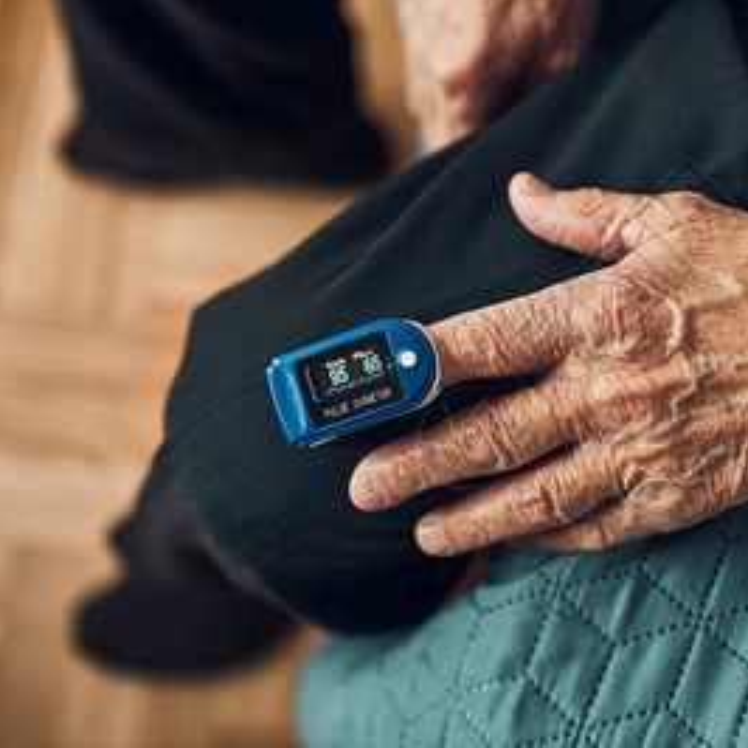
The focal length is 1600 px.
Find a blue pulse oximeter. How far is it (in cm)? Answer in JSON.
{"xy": [352, 381], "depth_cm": 53.9}
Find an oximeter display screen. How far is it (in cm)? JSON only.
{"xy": [350, 378], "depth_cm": 53.9}
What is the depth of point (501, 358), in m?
0.56
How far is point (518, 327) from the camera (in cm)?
55.5
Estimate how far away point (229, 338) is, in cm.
59.1
